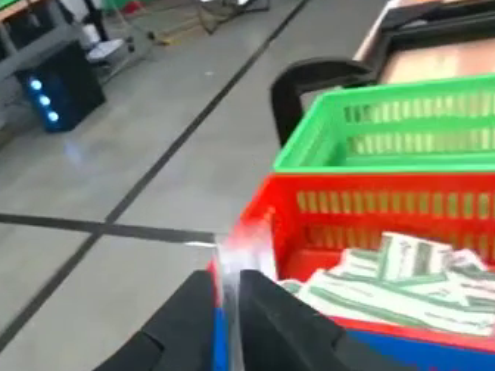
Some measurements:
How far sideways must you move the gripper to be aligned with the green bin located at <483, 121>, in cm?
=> right by 19.2 cm
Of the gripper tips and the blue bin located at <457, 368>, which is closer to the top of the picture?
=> the gripper tips
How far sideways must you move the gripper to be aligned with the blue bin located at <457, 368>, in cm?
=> right by 9.0 cm
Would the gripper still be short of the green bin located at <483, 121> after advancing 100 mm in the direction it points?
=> yes
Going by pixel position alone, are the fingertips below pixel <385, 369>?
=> no
